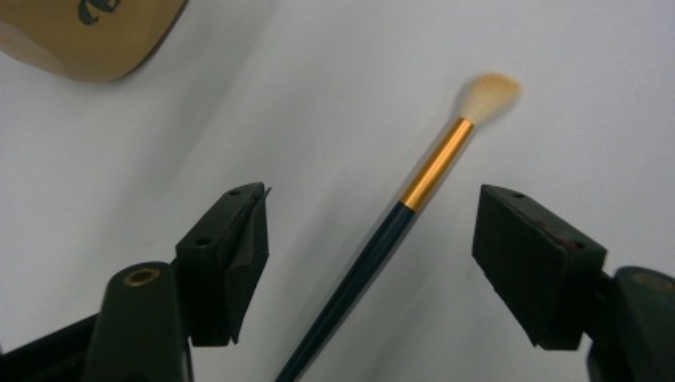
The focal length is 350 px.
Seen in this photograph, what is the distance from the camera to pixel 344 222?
0.13 metres

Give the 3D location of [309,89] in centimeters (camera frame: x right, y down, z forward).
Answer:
(-1.0, -3.8, 12.8)

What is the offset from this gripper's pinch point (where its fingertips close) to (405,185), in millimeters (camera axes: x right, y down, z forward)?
(15, -10, 12)

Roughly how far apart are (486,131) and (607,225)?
0.05 m

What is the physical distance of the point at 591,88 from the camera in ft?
0.39

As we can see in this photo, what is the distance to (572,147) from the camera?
12.0 centimetres

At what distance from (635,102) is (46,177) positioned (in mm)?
222

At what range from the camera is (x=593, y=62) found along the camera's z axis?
4.66 inches

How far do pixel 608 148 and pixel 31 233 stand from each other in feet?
0.73

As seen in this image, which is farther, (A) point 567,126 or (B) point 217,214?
(A) point 567,126

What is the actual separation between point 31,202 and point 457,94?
17.3 cm

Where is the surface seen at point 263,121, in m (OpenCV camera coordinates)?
(-0.028, -0.026, 0.130)

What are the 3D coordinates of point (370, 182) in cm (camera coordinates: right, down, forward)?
(1.2, -0.3, 12.6)

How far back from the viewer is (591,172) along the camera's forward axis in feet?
0.39

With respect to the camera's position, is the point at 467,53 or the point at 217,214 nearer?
the point at 217,214

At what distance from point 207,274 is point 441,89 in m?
0.10

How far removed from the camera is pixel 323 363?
128mm

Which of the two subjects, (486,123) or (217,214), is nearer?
(217,214)

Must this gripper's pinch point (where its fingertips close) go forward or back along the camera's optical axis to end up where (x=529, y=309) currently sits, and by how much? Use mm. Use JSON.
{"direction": "back", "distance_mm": 38}

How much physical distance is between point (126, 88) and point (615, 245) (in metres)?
0.19

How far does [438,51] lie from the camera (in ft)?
0.40

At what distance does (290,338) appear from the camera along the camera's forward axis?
129mm

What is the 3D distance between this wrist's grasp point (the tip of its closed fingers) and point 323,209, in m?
0.02

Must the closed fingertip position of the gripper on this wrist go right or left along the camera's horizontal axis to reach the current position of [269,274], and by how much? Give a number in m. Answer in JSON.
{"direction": "left", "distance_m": 0.035}

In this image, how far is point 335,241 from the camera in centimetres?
12.8
